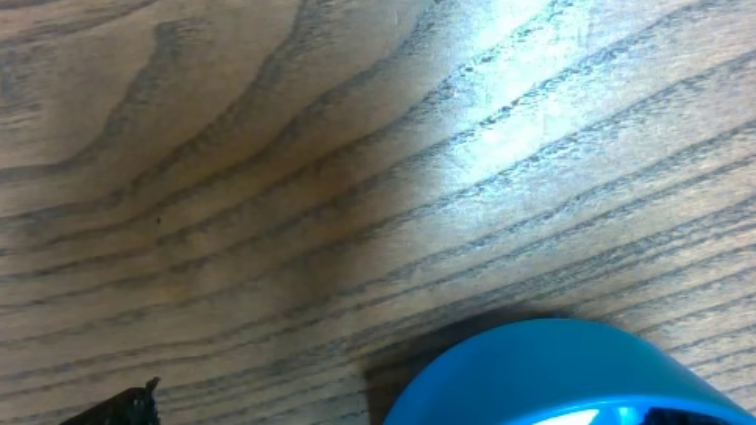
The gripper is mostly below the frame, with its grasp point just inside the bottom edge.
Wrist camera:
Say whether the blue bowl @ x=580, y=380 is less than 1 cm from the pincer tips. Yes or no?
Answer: no
